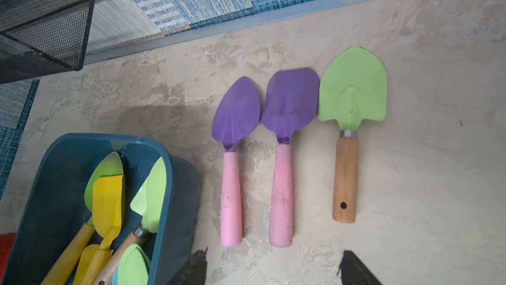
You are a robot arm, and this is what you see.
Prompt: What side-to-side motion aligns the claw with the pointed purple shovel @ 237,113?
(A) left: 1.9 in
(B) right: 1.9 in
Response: (A) left: 1.9 in

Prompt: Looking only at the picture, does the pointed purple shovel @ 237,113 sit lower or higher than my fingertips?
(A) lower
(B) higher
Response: (B) higher

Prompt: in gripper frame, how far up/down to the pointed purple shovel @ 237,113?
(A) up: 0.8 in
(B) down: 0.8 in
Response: (A) up: 0.8 in

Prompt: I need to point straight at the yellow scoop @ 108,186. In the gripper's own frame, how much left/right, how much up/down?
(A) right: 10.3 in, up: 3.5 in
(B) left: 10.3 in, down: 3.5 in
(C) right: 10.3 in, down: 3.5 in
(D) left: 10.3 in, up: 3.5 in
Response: (B) left: 10.3 in, down: 3.5 in

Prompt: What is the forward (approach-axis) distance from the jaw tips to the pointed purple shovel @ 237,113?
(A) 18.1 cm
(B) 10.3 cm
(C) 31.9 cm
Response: (A) 18.1 cm

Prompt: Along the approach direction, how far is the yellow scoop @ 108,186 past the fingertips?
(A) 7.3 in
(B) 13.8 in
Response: (A) 7.3 in

